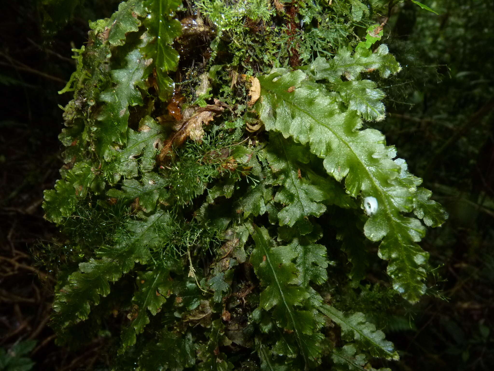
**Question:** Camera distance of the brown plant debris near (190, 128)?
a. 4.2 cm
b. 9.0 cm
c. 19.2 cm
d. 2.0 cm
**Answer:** c

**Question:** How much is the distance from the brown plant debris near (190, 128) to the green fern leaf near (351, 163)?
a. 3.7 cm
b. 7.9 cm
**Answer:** b

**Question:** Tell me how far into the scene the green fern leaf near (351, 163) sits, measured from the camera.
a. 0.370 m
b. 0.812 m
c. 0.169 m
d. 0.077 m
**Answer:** c

